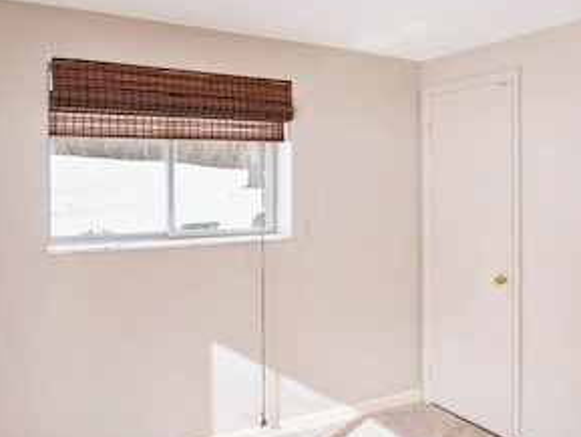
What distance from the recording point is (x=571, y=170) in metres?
3.05

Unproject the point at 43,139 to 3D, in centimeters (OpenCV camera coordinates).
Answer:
(-113, -38, 327)

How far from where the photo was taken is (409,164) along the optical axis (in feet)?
13.6

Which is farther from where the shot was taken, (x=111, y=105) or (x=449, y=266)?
(x=449, y=266)

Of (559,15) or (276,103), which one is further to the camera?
(276,103)

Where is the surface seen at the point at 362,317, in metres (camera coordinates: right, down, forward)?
(0.47, 0.62, 4.09)

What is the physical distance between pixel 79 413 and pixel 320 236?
1.54 metres

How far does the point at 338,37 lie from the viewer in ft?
11.9

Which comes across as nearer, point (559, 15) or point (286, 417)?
point (559, 15)

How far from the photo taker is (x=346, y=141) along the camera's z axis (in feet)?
13.0

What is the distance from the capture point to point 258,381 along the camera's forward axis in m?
3.80

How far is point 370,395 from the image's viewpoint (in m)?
4.14

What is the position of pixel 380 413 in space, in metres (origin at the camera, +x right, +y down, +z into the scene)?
(0.59, 1.23, 4.09)

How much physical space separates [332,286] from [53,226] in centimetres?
156

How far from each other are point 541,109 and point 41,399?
2.85 metres

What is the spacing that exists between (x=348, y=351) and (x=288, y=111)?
152 cm

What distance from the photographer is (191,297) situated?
3621 millimetres

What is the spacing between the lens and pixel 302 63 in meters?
3.82

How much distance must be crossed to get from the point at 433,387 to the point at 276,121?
2.00 meters

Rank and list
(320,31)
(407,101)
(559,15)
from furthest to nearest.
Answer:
(407,101) > (320,31) > (559,15)

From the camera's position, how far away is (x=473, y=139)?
3.71 m

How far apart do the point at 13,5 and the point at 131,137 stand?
0.79 meters

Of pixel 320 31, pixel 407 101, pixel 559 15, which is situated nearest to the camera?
pixel 559 15
